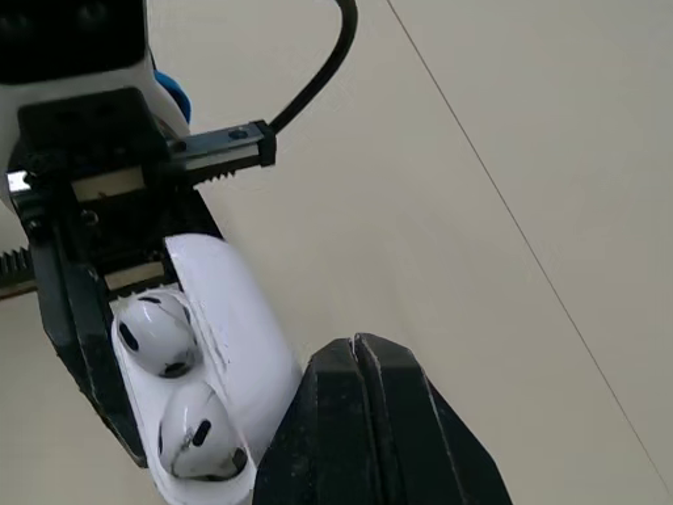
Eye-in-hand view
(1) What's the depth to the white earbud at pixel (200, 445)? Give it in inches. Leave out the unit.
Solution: 3.3
